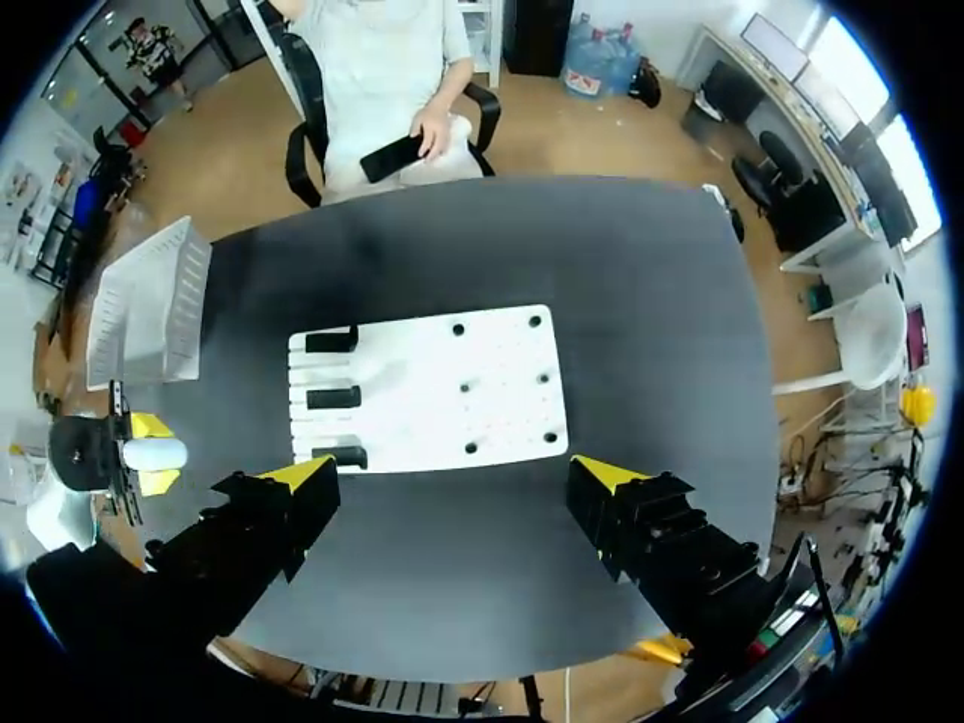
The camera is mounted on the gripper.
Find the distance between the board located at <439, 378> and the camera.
0.32 meters

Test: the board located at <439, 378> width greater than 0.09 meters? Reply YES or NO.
YES

